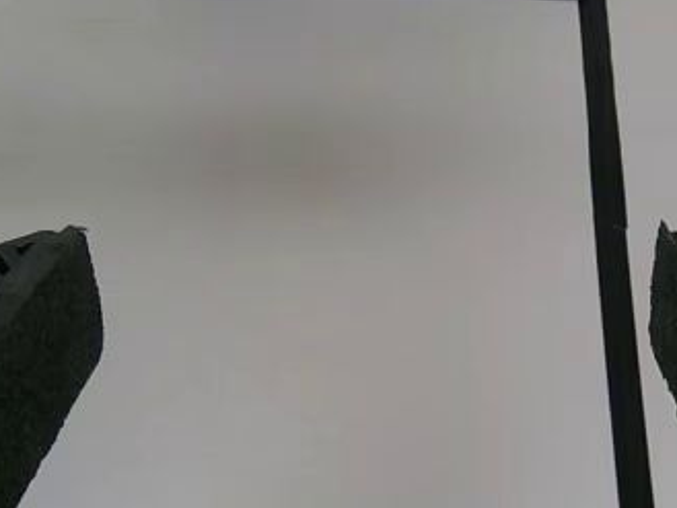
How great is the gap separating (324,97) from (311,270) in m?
0.114

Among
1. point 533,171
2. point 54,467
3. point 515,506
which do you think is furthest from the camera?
point 533,171

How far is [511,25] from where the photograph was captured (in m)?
0.512

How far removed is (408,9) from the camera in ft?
1.716

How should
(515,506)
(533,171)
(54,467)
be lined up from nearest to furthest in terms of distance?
1. (515,506)
2. (54,467)
3. (533,171)

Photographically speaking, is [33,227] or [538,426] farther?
[33,227]

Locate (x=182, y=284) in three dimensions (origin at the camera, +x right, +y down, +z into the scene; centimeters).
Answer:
(-8.6, 1.6, 46.9)

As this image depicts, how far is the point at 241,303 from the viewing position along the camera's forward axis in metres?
0.462

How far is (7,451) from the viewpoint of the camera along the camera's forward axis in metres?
0.094

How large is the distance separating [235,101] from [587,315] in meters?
0.249

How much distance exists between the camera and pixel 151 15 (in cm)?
53.9

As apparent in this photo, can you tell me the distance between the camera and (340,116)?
499 millimetres

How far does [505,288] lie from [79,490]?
245 millimetres

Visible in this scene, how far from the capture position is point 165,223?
48.4cm

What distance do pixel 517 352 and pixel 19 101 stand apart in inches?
13.47

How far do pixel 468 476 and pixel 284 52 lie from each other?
0.926 feet

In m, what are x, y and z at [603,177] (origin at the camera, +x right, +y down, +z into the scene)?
(0.158, -0.045, 0.467)

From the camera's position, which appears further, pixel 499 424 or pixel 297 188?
pixel 297 188

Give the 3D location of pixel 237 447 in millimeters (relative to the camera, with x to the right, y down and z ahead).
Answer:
(-51, 99, 434)

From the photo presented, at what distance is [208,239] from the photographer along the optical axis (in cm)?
47.7

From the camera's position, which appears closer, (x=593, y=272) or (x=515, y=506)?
(x=515, y=506)

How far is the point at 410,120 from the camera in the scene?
493 mm

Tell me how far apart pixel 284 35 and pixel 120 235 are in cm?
16.3
